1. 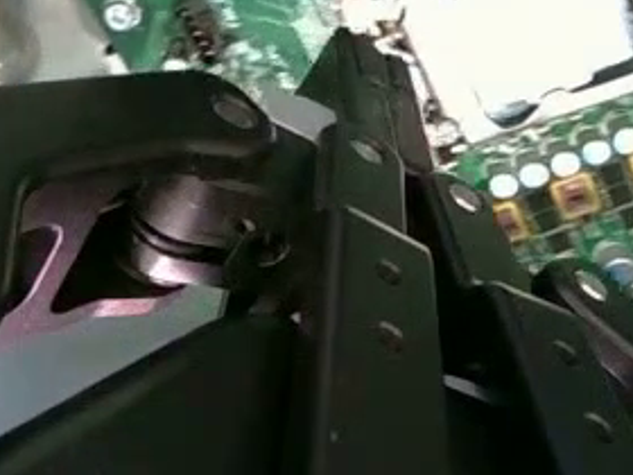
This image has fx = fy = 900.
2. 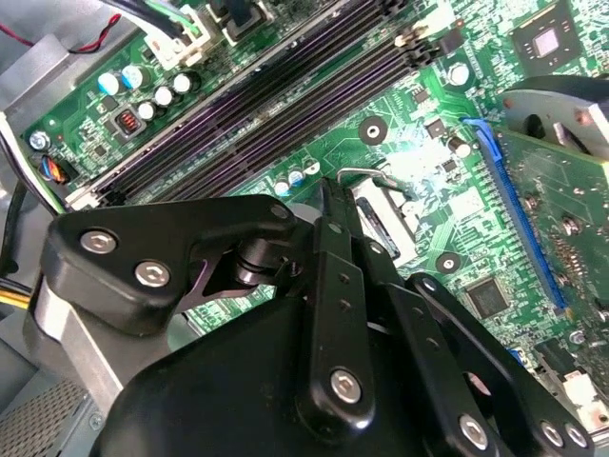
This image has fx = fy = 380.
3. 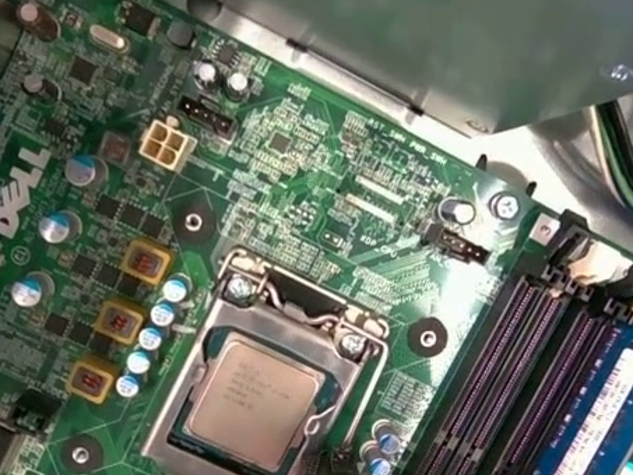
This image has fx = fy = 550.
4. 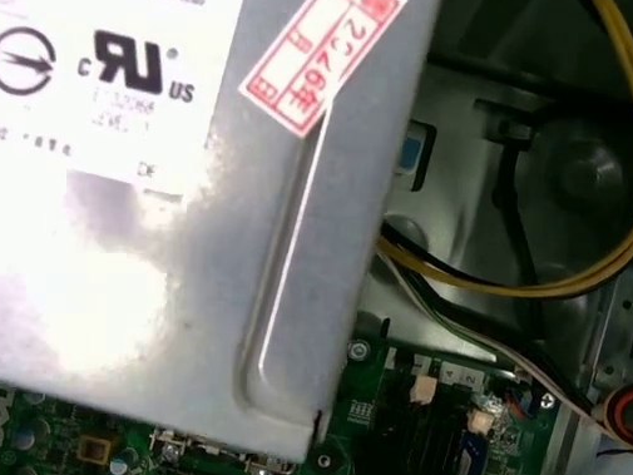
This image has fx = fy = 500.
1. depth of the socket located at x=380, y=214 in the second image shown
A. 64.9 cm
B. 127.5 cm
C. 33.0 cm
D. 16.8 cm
D
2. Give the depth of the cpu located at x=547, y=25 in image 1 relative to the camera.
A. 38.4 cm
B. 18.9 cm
B
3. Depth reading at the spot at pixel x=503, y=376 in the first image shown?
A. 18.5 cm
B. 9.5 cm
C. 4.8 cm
B
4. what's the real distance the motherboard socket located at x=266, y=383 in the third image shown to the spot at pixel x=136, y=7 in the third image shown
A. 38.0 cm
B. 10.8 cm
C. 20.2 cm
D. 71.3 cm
B
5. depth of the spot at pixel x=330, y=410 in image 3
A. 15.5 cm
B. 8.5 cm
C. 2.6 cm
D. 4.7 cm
A
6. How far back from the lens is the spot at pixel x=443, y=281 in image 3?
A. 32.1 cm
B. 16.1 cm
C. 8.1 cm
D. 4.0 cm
B
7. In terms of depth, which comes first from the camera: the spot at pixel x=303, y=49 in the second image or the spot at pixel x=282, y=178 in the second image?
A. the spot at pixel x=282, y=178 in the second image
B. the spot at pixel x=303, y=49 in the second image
B
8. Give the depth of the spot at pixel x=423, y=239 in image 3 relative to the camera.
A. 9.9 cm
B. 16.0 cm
B
